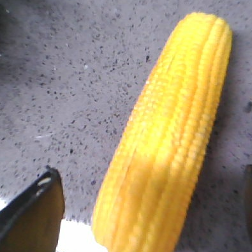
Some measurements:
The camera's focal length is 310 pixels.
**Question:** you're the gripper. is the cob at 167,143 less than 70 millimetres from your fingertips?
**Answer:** yes

